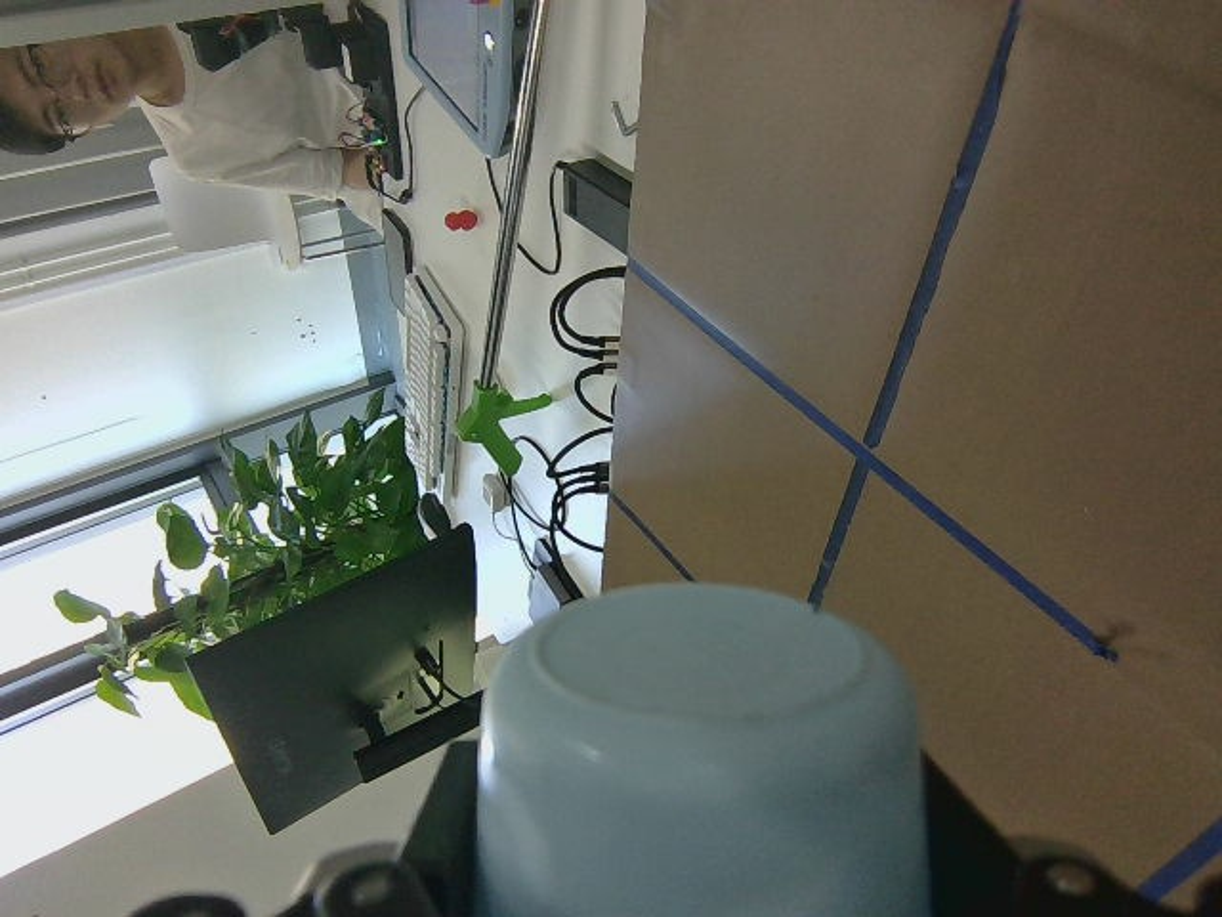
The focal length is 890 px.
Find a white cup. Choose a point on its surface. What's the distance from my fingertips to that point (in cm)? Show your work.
Where the fingertips would meet: at (680, 778), depth ~ 16.0 cm
White cup: at (701, 749), depth ~ 10.5 cm
Ahead = object depth - fingertip depth = 10.5 - 16.0 = -5.5 cm
Right of the fingertips ~ -0.1 cm
Down from the fingertips ~ -2.3 cm
Straight-line distance = sqrt(ahead**2 + right**2 + down**2) = sqrt((-5.5)**2 + (-0.1)**2 + (-2.3)**2) = 6.0 cm
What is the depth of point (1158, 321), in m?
0.346
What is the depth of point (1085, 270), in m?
0.363
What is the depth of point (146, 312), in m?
3.376
